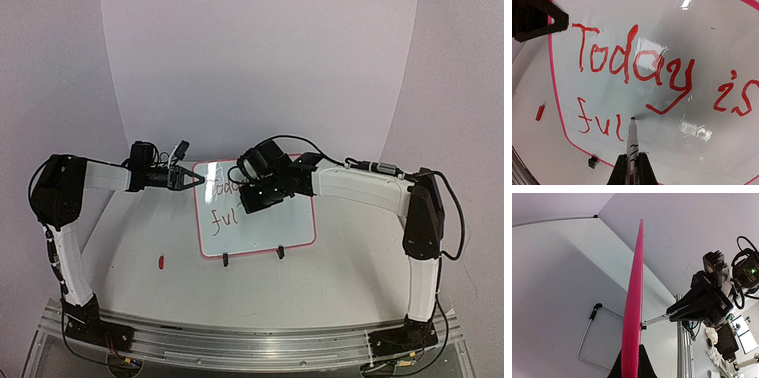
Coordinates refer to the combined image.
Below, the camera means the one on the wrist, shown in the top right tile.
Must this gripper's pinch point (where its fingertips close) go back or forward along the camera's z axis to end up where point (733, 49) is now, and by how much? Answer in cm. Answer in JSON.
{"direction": "back", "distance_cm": 1.7}

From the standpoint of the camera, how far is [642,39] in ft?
0.325

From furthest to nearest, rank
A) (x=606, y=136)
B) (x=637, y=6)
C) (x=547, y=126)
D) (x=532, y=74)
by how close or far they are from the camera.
(x=532, y=74) → (x=547, y=126) → (x=606, y=136) → (x=637, y=6)

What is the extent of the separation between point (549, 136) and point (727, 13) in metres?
0.378

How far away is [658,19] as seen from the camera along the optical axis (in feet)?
0.285

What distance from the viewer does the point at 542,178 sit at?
245 mm

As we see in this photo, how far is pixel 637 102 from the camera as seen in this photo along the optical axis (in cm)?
13.1

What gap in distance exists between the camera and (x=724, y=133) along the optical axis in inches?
4.38

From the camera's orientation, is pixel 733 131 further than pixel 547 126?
No

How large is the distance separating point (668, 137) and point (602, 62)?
10.5 cm

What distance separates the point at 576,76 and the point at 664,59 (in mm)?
101

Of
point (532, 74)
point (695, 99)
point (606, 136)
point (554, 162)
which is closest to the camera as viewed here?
point (695, 99)

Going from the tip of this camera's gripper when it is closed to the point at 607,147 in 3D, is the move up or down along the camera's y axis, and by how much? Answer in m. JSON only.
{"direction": "down", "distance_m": 0.033}

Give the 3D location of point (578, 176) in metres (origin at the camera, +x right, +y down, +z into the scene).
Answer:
(-0.122, 0.186, 0.240)

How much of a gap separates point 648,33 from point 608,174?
0.861 feet

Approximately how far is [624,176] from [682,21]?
0.361ft

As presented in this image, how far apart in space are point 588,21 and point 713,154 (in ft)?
0.652

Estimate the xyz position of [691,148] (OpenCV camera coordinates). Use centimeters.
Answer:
(6.8, 6.6, 13.6)

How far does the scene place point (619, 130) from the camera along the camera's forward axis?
16.2 centimetres

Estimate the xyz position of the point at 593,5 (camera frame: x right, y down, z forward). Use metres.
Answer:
(-0.035, -0.078, 0.097)

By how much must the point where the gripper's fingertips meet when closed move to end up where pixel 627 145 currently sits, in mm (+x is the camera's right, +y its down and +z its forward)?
(-3, -9, 10)

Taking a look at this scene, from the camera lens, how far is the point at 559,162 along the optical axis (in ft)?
0.828

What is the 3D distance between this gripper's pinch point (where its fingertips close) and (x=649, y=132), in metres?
0.056

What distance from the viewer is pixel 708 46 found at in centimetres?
8.3

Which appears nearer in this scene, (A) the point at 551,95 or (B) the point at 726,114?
(B) the point at 726,114

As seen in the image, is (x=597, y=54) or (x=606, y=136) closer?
(x=597, y=54)

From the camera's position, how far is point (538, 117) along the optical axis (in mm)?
281
